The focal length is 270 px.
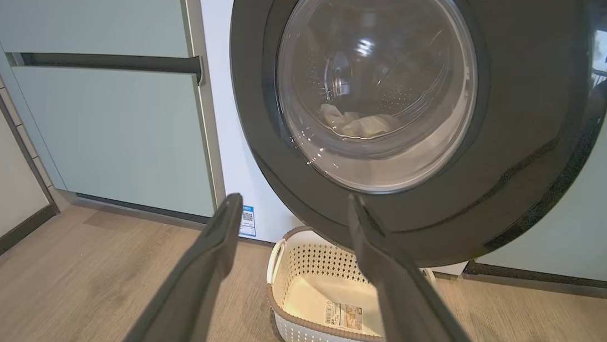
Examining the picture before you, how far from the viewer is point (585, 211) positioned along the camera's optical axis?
0.501 meters

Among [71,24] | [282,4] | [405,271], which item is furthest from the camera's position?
[71,24]

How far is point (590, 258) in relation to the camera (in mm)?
559

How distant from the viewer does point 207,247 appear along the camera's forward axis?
0.246 feet

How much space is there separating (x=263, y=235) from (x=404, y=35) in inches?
22.41

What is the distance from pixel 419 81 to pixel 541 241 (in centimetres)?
43.7

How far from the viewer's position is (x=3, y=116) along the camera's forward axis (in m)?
0.710

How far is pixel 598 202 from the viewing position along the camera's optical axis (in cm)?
48.6

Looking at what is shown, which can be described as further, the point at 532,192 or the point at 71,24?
the point at 71,24

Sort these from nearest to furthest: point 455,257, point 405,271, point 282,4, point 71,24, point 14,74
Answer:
point 405,271
point 455,257
point 282,4
point 71,24
point 14,74

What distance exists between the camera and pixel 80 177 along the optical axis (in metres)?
0.795

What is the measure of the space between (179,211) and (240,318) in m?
0.343

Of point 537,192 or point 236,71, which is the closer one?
point 537,192

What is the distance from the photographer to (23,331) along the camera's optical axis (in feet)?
1.868

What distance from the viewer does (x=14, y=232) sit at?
0.788m

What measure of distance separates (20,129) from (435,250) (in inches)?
43.93

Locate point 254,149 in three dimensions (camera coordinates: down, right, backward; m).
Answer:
(-0.043, -0.100, -0.544)

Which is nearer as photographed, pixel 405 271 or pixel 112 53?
pixel 405 271

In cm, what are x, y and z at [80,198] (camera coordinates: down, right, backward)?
(9.9, -79.7, -93.1)

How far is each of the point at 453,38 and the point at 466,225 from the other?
0.909 ft

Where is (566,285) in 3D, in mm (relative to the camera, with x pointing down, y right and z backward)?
(271, 620, -630)

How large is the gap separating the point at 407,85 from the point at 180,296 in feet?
1.558

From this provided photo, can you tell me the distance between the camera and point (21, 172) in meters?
0.789
